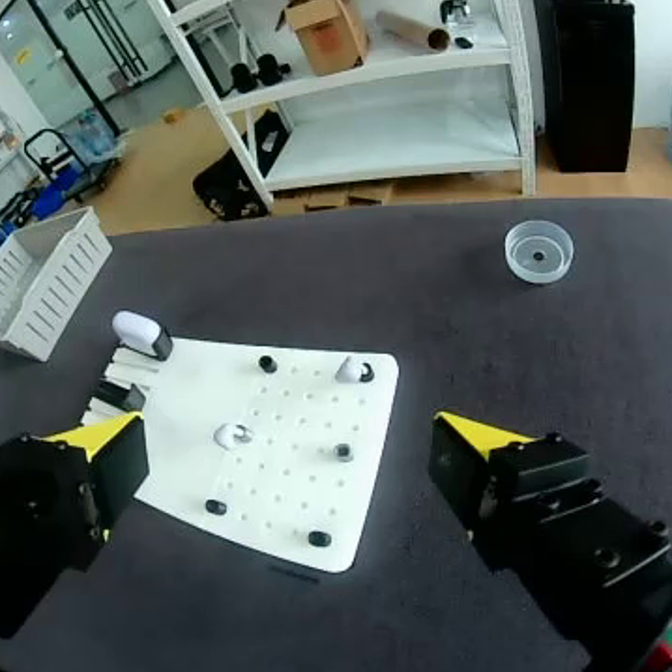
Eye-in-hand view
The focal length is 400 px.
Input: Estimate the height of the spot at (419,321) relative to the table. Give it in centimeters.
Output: Its height is 0.0 centimeters.
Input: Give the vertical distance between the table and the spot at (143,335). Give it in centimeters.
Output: It's 4.9 centimeters up.
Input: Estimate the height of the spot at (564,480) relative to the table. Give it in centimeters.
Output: Its height is 17.0 centimeters.
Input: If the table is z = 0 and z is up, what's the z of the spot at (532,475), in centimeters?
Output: It's 17.5 centimeters up.
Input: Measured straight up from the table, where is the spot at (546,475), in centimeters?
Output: It's 17.4 centimeters up.
